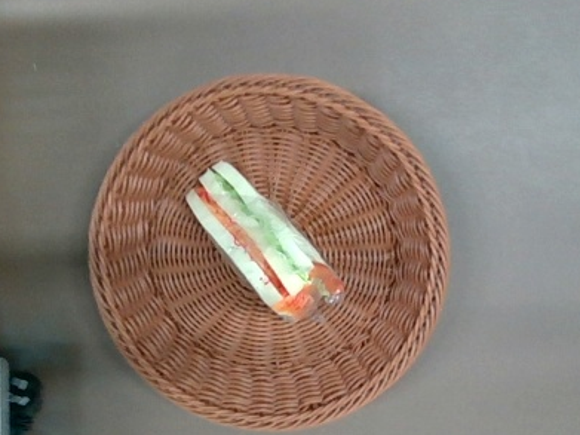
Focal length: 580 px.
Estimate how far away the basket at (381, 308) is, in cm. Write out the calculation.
Real span ≈ 29.2 cm
Edge pixels: (89, 253), (448, 253)
Span in pixels = 448 - 89 = 359 px
Distance from the camera = focal length · real span / span in pixels = 580 · 29.2 / 359 = 47.2 cm
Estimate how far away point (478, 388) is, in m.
0.544
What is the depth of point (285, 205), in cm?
49.5
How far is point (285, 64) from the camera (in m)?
0.493
